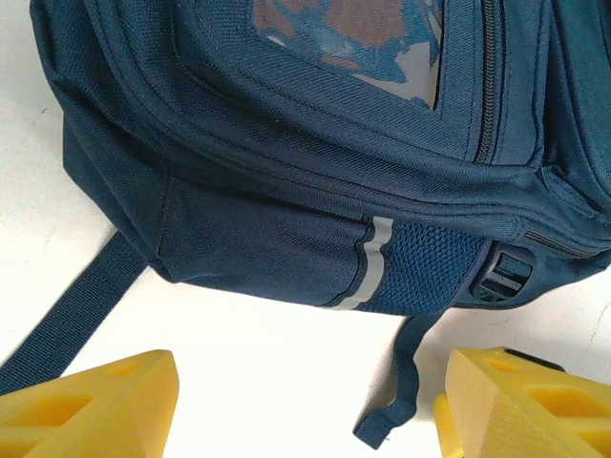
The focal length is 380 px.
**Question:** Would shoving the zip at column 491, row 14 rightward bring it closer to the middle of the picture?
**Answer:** no

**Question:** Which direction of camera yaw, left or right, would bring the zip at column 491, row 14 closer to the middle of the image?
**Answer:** right

